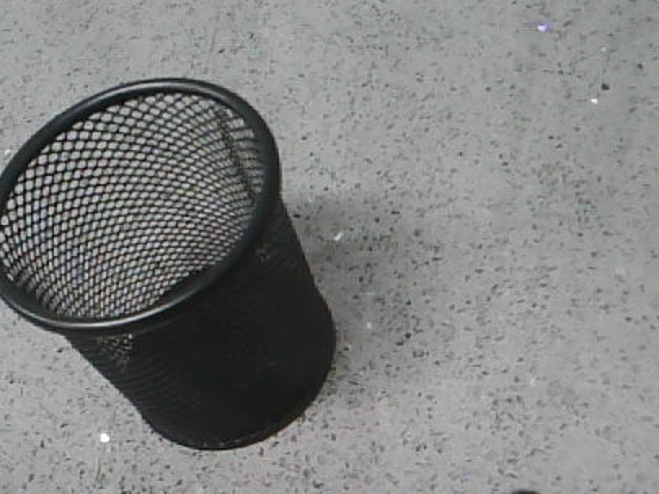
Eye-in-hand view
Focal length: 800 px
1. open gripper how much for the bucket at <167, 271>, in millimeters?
82 mm
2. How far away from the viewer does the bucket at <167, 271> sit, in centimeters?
The bucket at <167, 271> sits about 31.2 cm away.
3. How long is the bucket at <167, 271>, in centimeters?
I'd guess 12.3 cm.
